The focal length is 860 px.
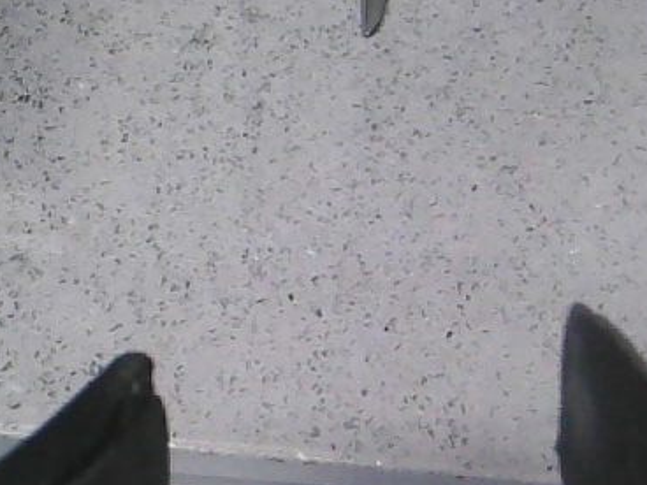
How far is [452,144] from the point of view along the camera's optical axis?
0.301 meters

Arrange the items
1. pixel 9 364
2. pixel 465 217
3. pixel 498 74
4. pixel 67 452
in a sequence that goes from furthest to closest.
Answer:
pixel 498 74
pixel 465 217
pixel 9 364
pixel 67 452

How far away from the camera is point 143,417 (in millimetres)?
105

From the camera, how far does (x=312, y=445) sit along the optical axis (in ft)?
0.847

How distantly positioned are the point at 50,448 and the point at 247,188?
204mm

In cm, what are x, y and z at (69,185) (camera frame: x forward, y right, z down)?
(28.7, -8.3, -1.9)

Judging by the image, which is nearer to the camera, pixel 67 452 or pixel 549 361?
pixel 67 452

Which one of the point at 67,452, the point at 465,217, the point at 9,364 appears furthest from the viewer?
the point at 465,217

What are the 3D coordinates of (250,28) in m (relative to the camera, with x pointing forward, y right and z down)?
(0.316, -0.027, -0.079)

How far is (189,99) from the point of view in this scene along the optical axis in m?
0.303

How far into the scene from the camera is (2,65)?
0.996 ft

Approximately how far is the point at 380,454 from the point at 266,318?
5.3cm

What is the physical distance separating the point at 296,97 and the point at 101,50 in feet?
0.236

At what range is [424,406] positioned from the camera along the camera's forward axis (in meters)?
0.264

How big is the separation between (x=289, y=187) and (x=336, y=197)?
16 millimetres

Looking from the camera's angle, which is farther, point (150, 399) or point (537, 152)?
point (537, 152)

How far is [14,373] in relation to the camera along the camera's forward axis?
0.860 feet

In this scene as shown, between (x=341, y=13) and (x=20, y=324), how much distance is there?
15.8 cm

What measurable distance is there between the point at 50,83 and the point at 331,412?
0.489ft

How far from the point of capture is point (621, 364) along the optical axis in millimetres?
103

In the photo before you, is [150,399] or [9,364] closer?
[150,399]

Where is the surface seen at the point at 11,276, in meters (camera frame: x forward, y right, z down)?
(0.273, -0.096, 0.010)

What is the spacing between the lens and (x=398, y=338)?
0.272m
